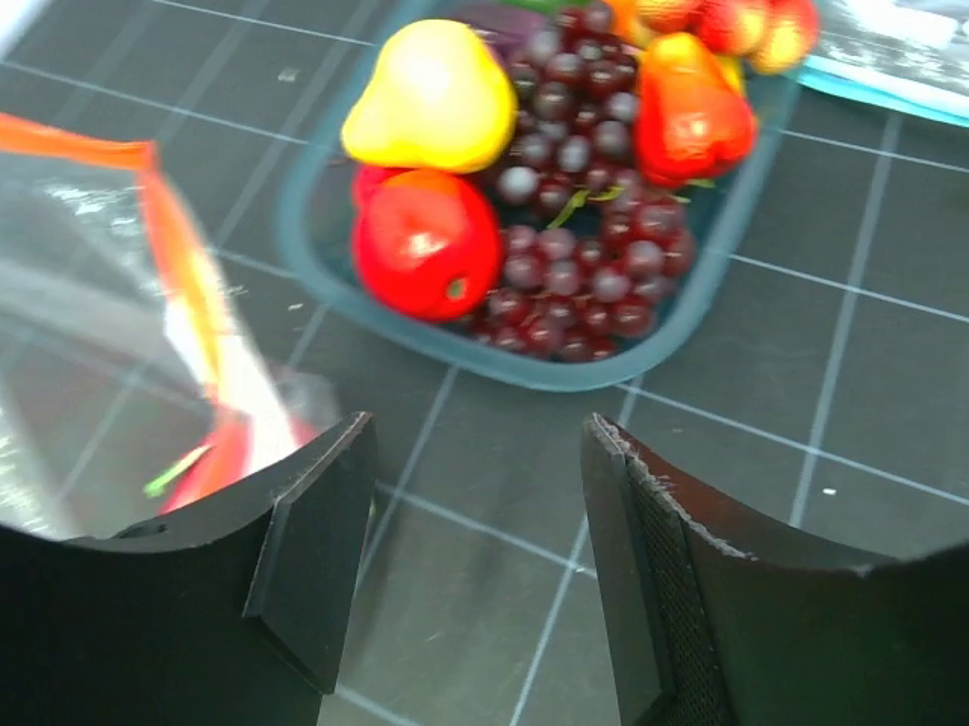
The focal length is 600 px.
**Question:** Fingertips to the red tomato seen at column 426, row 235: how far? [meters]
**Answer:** 0.165 meters

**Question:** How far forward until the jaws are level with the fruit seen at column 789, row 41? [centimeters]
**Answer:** 25.0 centimeters

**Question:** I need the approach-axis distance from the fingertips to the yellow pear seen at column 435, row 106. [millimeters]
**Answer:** 200 millimeters

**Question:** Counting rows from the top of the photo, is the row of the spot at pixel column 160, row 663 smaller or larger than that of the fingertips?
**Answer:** larger

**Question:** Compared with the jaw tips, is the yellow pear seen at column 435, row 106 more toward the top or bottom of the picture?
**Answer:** top

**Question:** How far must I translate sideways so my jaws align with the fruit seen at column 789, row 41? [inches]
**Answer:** 6.4 inches to the right

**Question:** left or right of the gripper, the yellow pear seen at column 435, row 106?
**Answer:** left

